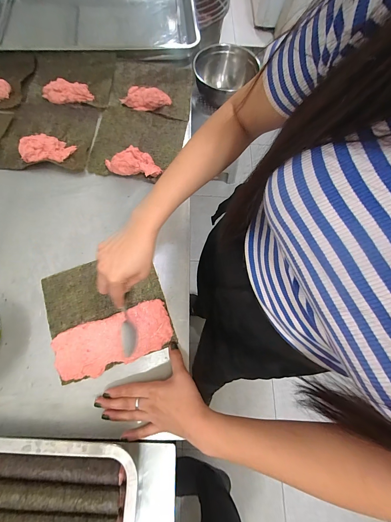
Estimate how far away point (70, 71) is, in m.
0.617
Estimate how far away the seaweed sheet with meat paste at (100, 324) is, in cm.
43.5
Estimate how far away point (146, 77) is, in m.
0.623
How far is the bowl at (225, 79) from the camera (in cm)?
111.5
